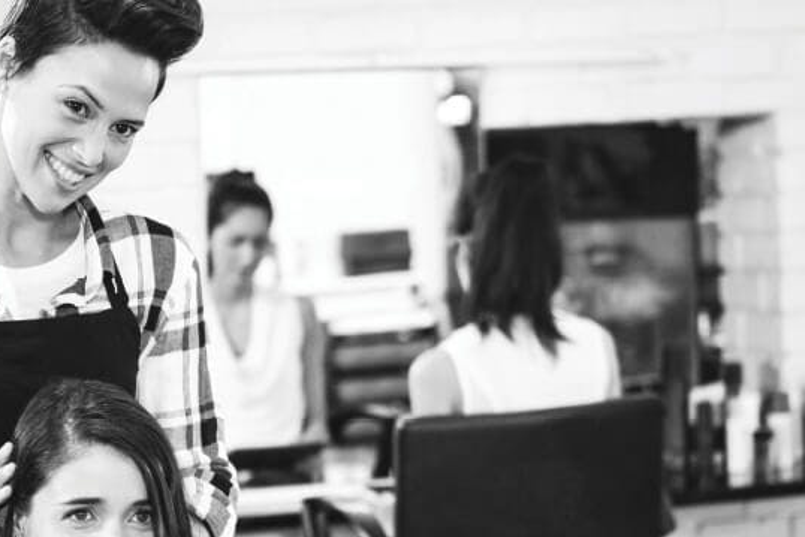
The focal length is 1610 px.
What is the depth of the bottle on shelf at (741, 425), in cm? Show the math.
Opposite edges: (742, 364), (742, 488)
Real size ≈ 25.7 cm
Size in the image = 488 - 364 = 124 px
Distance from the camera = focal length × real size / size in the image = 1610 × 25.7 / 124 = 333.7 cm
